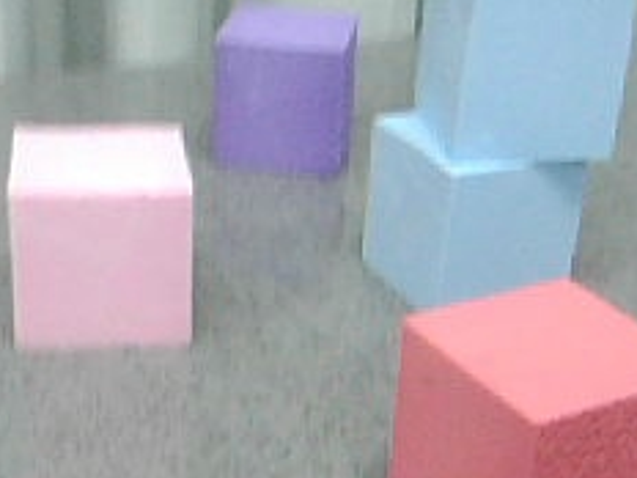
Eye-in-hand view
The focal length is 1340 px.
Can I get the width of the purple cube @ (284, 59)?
~2.5in

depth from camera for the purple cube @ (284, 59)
~23.6in

